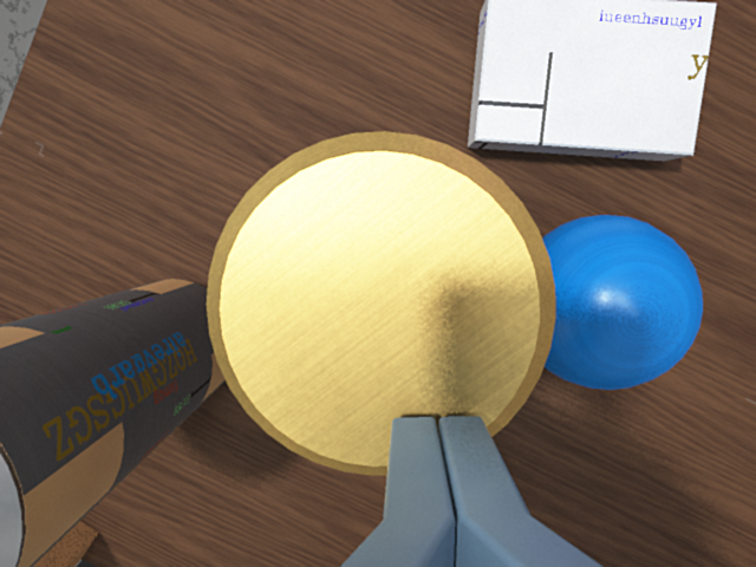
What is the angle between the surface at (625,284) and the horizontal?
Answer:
23°
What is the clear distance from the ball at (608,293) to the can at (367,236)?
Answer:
1.3 centimeters
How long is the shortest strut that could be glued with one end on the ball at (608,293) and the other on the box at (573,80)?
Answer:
2.4 centimeters
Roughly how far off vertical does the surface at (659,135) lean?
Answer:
90°
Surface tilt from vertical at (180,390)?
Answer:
0°
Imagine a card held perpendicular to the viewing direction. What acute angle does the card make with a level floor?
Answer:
8°
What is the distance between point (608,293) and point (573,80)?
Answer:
7.9 centimeters
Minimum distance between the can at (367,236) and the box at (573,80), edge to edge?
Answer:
2.1 centimeters
